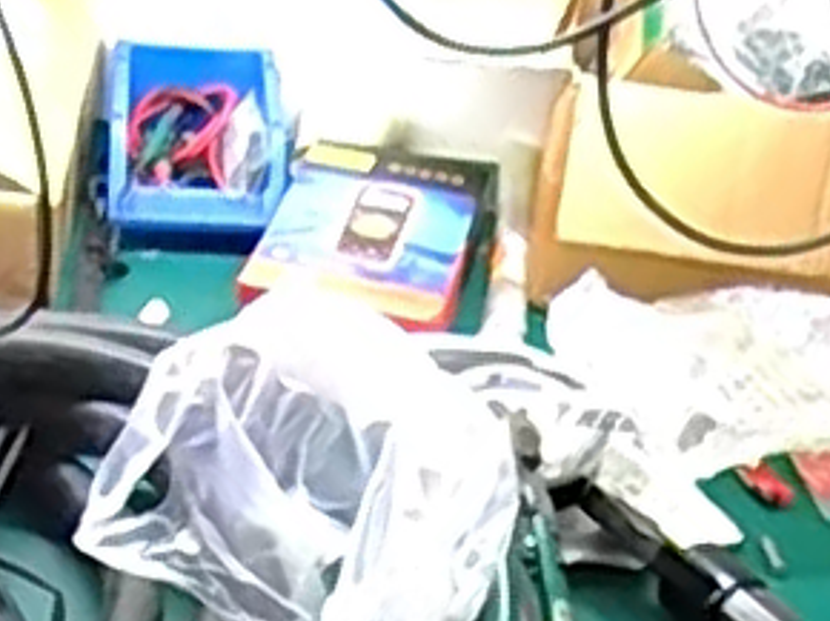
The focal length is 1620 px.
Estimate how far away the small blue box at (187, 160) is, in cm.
119.3
